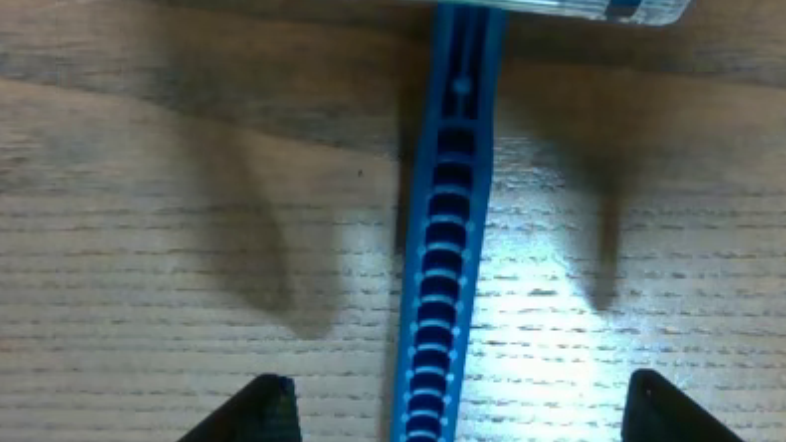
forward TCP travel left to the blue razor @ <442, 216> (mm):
7
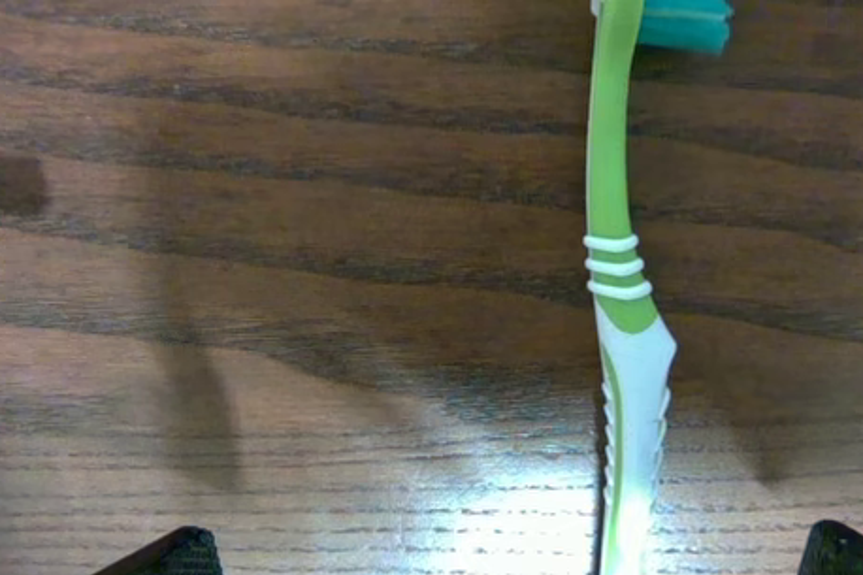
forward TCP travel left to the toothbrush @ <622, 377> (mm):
14
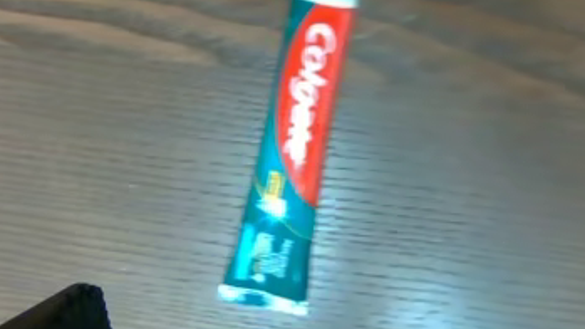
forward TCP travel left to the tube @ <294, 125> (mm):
91
